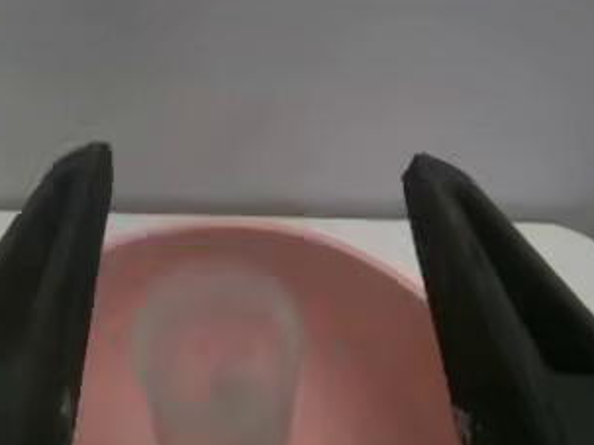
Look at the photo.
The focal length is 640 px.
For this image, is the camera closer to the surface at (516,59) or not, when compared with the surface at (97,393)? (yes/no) no
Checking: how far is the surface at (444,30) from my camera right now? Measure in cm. around 22.3 cm
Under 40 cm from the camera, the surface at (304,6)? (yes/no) yes
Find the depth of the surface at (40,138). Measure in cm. around 24.8 cm
